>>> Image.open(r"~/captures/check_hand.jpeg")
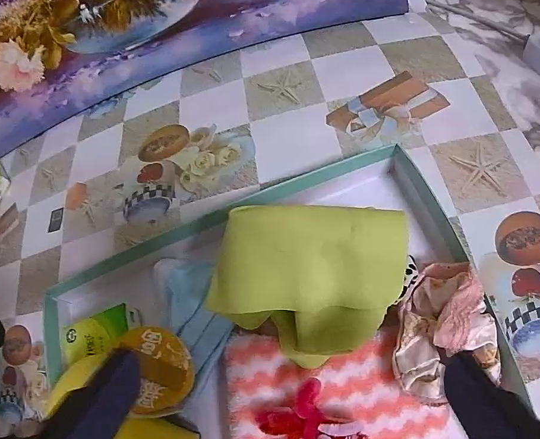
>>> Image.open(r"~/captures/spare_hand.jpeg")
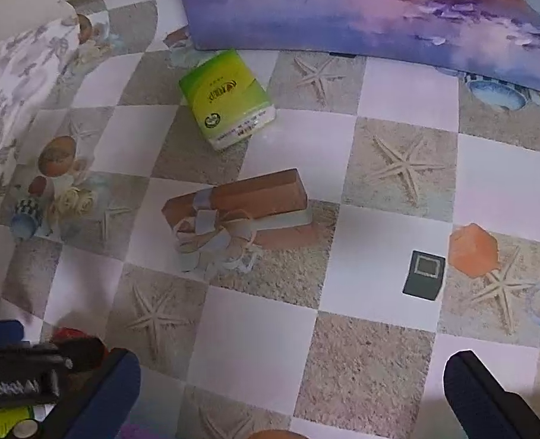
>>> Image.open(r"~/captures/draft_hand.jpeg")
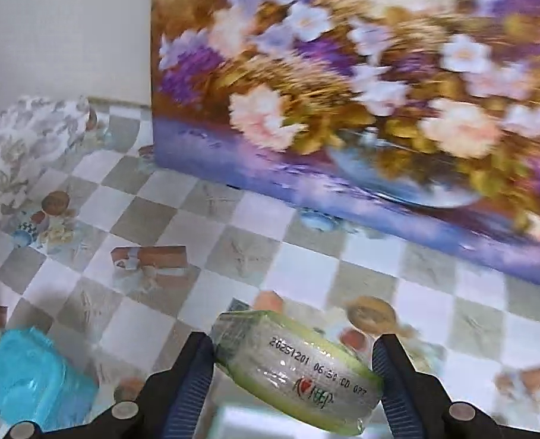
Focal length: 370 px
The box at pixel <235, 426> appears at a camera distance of 27.9 centimeters.
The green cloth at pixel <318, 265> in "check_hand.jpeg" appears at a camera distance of 16.3 centimeters.
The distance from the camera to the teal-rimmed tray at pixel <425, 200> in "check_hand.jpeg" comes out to 21.6 centimeters.
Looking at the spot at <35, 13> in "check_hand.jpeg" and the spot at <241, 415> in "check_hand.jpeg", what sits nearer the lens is the spot at <241, 415> in "check_hand.jpeg".
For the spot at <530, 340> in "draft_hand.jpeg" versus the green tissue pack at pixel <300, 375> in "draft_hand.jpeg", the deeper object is the spot at <530, 340> in "draft_hand.jpeg".
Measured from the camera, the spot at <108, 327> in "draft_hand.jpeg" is 34.1 centimeters away.
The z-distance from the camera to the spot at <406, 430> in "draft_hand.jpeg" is 7.1 centimeters.
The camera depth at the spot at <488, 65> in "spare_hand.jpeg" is 20.1 centimeters.
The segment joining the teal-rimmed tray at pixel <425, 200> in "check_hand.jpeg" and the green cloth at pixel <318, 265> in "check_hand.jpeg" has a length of 9.9 centimeters.
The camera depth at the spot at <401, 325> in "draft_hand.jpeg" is 33.4 centimeters.
